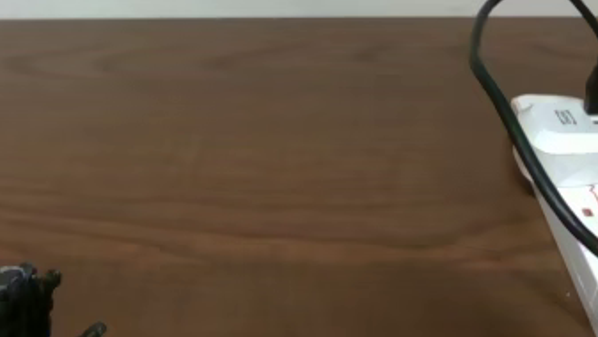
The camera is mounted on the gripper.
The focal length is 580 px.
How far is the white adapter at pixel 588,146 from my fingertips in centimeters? 28.1 cm
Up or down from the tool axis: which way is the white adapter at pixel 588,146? down
